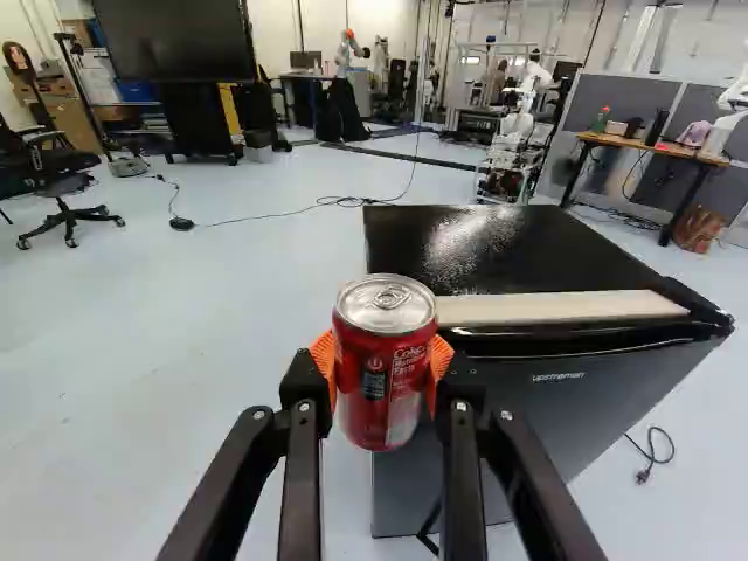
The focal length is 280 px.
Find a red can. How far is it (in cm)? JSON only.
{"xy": [386, 382], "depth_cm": 16.9}
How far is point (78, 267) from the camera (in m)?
1.755
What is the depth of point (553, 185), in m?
3.193
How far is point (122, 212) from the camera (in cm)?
245.2
